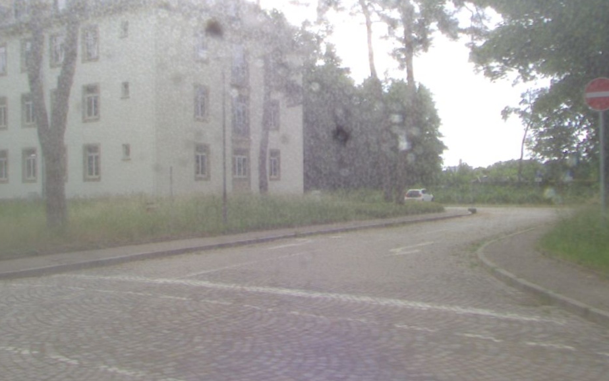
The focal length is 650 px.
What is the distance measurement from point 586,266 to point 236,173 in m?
33.7

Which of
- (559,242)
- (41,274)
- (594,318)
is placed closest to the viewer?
(594,318)

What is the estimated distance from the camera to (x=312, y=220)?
2535 cm

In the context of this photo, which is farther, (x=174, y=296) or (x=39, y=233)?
(x=39, y=233)

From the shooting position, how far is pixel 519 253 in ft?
47.8

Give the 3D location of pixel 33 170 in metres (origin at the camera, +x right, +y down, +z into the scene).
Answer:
(-17.98, -1.30, 42.47)

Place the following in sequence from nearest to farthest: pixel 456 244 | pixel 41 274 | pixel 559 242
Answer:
1. pixel 41 274
2. pixel 559 242
3. pixel 456 244

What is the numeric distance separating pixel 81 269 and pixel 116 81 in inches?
1074

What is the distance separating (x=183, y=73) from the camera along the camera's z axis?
38.7m

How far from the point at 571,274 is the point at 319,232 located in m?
11.9

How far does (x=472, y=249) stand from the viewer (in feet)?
56.2

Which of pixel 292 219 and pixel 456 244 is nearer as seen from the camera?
pixel 456 244

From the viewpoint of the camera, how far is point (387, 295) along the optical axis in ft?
30.7

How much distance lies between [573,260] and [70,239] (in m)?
11.4

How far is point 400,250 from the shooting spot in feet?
52.5

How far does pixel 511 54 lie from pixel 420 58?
28.5m

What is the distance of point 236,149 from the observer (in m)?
43.7

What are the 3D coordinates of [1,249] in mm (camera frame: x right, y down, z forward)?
(-6710, 1257, 14151)

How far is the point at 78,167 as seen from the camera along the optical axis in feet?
131

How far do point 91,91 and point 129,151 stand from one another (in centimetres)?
494

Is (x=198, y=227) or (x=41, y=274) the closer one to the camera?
(x=41, y=274)

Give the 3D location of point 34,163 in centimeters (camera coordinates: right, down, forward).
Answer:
(-1796, -171, 4246)

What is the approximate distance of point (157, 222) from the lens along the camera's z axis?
62.1ft
